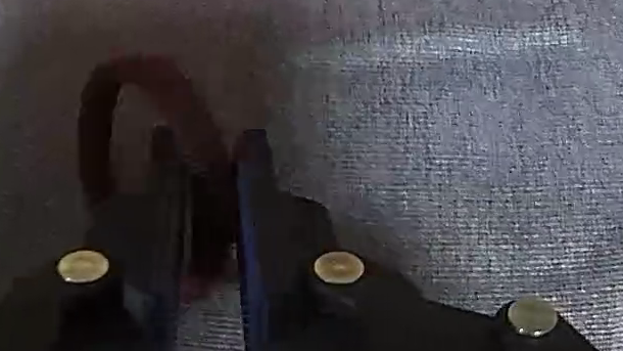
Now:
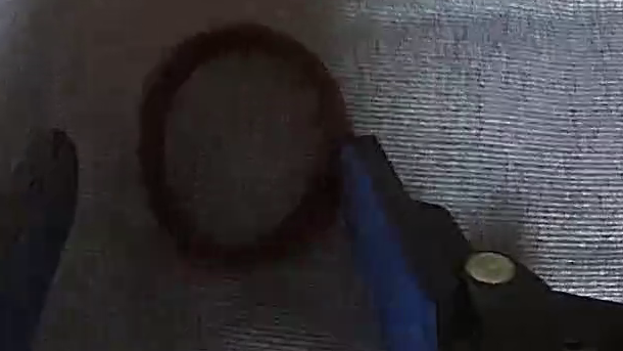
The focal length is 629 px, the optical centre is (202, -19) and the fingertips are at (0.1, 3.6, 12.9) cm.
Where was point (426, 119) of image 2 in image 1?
[376, 161]
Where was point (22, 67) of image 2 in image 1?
out of view
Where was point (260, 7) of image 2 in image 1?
[215, 61]
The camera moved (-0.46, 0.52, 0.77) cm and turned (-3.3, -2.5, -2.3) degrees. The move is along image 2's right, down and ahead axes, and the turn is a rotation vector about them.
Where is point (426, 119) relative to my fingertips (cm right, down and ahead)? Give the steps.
Match in image 1: (376, 161)
Lens distortion: too large to triangulate
Depth by eye: about 13.0 cm
Right of the camera: about 4.9 cm
Down from the camera: about 3.0 cm
Offset = (right, down, depth) - fingertips = (4.9, 3.0, 13.0) - (0.1, 3.6, 12.9) = (4.8, -0.6, 0.1) cm
Between the fingers? maybe
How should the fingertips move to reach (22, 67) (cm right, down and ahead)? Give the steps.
Match in image 1: out of view, so can't triangulate
Depth by eye: about 15.8 cm
Right of the camera: about -4.7 cm
Down from the camera: about 2.2 cm
Offset = (right, down, depth) - fingertips = (-4.7, 2.2, 15.8) - (0.1, 3.6, 12.9) = (-4.8, -1.4, 2.9) cm
Between the fingers? no
